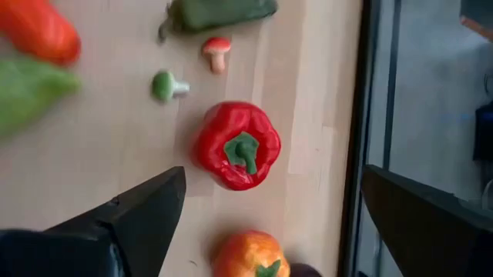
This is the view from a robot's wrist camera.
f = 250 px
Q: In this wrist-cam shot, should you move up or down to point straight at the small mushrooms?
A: up
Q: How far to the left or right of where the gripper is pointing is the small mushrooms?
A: 0.039 m left
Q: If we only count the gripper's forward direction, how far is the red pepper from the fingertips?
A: 0.093 m
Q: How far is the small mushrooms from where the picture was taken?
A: 0.256 m
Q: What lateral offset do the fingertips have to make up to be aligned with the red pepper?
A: 0.017 m left
